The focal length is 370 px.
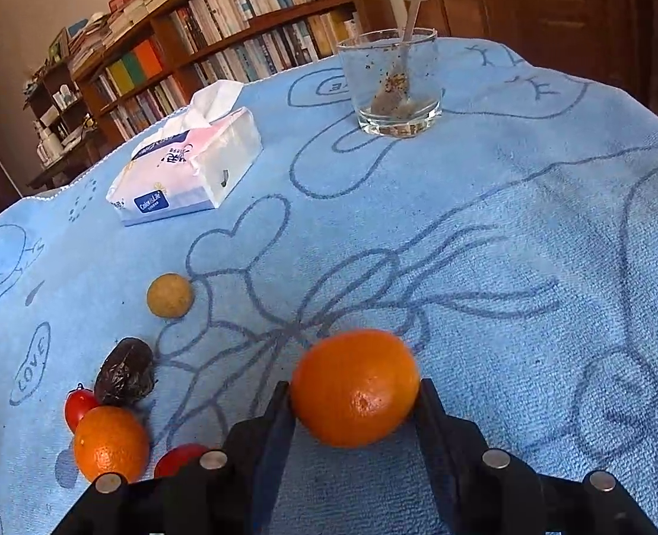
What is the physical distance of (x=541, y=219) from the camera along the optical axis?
0.15 meters

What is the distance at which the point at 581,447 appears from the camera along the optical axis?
8.7 centimetres

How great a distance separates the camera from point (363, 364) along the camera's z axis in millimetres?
103

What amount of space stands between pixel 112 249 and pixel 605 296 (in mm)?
353

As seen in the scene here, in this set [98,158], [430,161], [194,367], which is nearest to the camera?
[194,367]

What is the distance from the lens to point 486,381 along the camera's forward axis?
0.12 meters

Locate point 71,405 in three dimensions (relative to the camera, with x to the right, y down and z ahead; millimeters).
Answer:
(-140, 70, 150)

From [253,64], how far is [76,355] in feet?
4.22

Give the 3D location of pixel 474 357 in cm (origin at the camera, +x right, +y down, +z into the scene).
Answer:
(5.4, 3.3, 12.5)

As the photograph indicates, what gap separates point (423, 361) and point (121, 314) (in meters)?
0.20

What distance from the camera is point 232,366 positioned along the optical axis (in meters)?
0.16

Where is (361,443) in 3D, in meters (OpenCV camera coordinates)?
(0.009, 0.053, 0.100)

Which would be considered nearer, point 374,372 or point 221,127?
point 374,372

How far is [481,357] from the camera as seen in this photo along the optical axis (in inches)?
4.86

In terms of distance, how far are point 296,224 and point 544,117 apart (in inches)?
7.33

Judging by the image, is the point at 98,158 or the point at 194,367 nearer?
the point at 194,367

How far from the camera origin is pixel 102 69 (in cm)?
147.1

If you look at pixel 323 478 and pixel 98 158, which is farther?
pixel 98 158

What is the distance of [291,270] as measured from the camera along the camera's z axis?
19.0 cm

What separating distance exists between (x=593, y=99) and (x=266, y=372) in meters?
0.28

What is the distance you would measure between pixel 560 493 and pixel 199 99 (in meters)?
0.33

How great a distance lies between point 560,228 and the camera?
146mm

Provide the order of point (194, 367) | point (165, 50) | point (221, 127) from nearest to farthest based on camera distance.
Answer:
point (194, 367) < point (221, 127) < point (165, 50)
